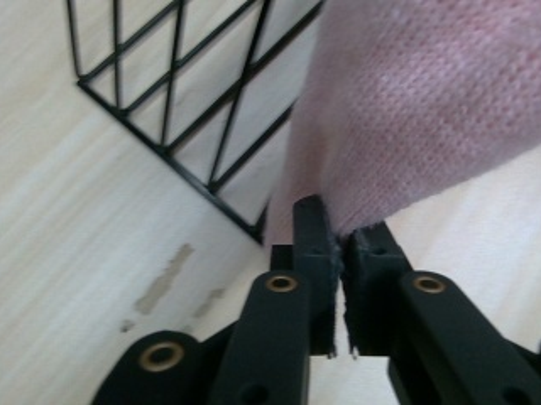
- distance from camera to the cloth located at x=467, y=93: 6.0 centimetres
- pixel x=207, y=304 depth (from camera): 18.4 centimetres
- farther object (pixel x=58, y=167 | pixel x=376, y=225): Pixel x=58, y=167
- measured depth of pixel x=376, y=167: 7.8 centimetres
- sensor-to-pixel x=171, y=306 distance: 18.4 centimetres
- measured depth of pixel x=501, y=115: 5.7 centimetres
- true distance the cloth located at x=467, y=93 to pixel x=482, y=129: 0.7 centimetres
- camera range to pixel x=482, y=129: 6.0 centimetres
